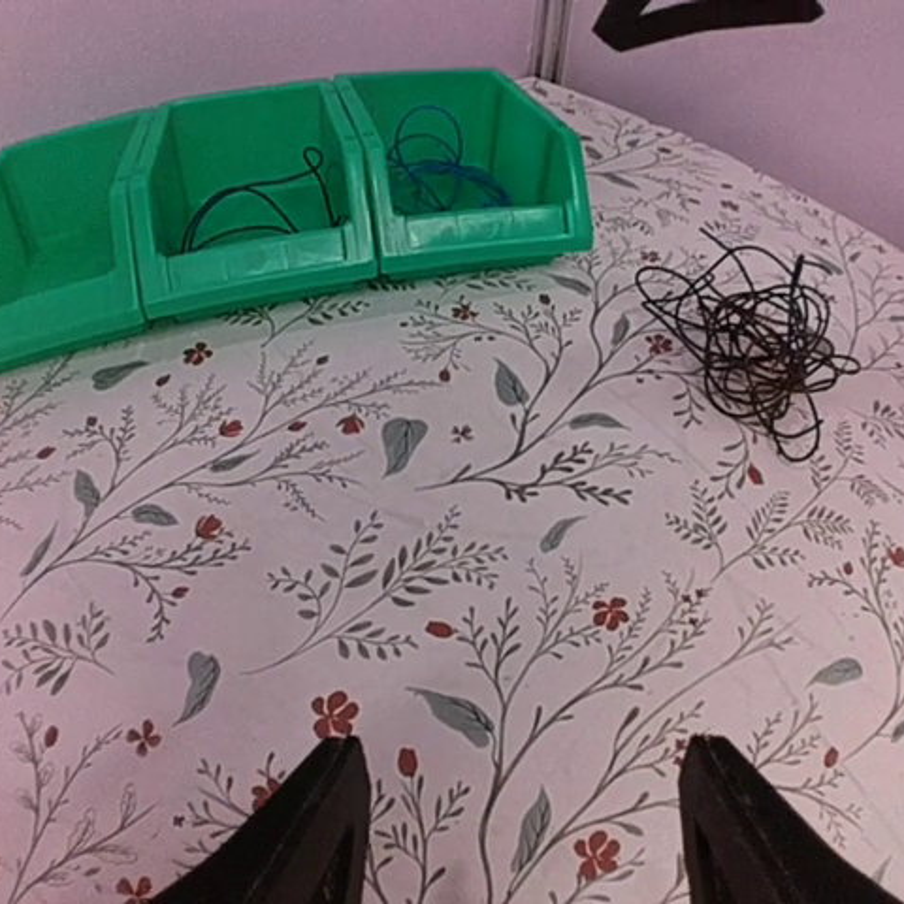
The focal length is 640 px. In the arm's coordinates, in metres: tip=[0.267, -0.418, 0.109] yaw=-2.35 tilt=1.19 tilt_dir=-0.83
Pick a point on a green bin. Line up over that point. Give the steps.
Green bin: pixel (515, 140)
Going straight down, the gripper lands at: (484, 842)
Offset right in the image ≈ 0.000 m
Offset up in the image ≈ 0.388 m
Image right, in the arm's axes = (cos(yaw), sin(yaw)) = (cos(-2.35), sin(-2.35)) = (-0.703, -0.711)
Image up, in the arm's axes = (-sin(yaw), cos(yaw)) = (0.711, -0.703)
Move = offset right × image right + offset up × image up = 0.000 × (-0.703, -0.711) + 0.388 × (0.711, -0.703) = (0.276, -0.273) m
New position = tip + move = (0.267, -0.418) + (0.276, -0.273) = (0.543, -0.691) m
Distance to move = √(0.276² + (-0.273)²) = 0.388 m
Lined up before moving (within 0.02 m)? 0.388 ≥ 0.02, so no
